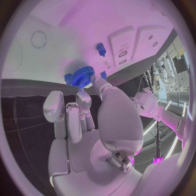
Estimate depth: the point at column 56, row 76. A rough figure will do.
Somewhere near 12 cm.

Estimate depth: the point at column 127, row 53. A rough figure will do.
Somewhere near 12 cm.

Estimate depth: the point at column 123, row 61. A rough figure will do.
Somewhere near 15 cm.

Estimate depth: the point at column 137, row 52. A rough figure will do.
Somewhere near 12 cm.

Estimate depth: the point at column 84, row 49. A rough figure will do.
Somewhere near 9 cm.

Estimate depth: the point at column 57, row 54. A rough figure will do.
Somewhere near 7 cm.

